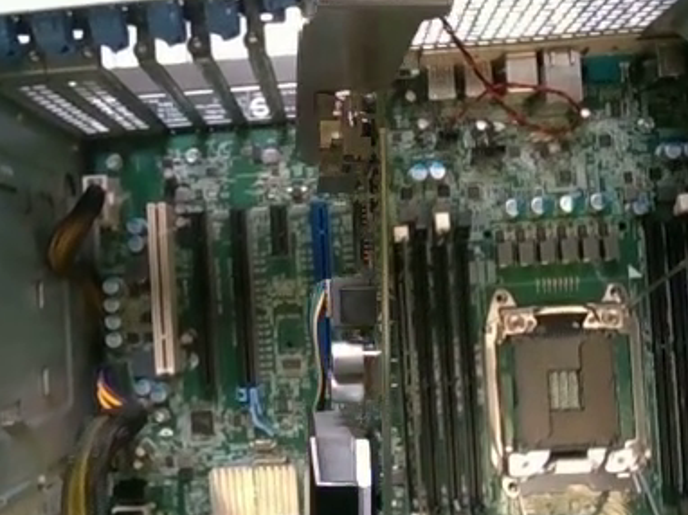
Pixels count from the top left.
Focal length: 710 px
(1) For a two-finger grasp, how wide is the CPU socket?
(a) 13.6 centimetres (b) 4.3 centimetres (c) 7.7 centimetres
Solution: c
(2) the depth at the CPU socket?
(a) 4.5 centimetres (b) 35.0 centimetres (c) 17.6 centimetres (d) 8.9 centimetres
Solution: b
